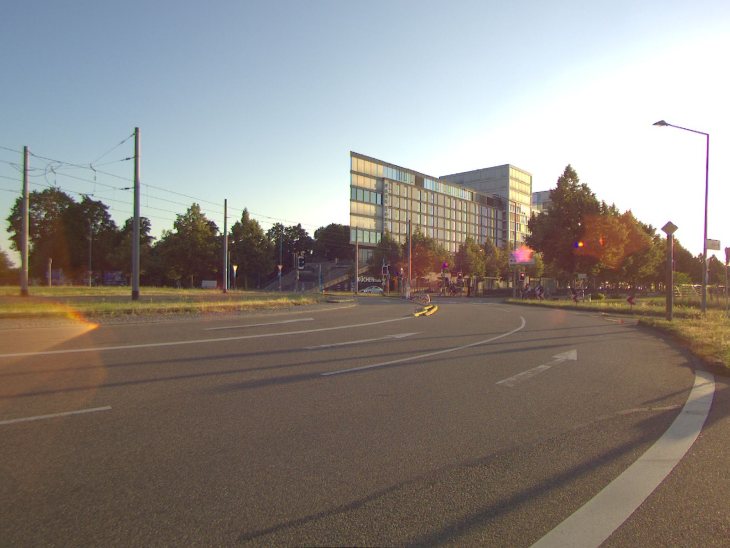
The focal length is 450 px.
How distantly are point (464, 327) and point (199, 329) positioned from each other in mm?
8068

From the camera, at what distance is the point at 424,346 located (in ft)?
33.4

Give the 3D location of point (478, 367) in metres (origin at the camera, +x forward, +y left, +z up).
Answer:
(8.02, -2.00, -1.59)

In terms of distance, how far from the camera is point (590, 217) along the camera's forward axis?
1955 inches

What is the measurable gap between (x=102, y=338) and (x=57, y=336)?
1025 millimetres

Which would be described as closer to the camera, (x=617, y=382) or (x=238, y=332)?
(x=617, y=382)

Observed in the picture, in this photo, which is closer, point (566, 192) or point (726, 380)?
point (726, 380)

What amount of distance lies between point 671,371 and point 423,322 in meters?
7.96

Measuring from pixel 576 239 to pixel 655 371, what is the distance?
45.8m

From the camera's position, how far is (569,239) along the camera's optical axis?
50360 mm

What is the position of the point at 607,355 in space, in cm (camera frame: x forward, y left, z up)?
(997, -524, -171)

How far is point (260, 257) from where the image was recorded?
69.1 metres

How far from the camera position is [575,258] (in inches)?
1982

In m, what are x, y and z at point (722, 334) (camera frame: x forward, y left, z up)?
(12.69, -9.73, -1.58)

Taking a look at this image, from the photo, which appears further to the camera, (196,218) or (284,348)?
(196,218)

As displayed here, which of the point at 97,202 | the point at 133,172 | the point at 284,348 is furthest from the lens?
the point at 97,202

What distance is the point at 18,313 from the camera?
12.5 m

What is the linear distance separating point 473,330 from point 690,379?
20.8 ft

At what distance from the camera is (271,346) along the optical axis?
375 inches

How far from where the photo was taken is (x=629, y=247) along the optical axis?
2586 inches

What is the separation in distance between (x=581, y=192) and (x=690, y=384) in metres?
48.9

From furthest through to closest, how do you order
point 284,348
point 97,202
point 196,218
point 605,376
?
1. point 97,202
2. point 196,218
3. point 284,348
4. point 605,376

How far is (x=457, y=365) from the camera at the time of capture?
8.09 m
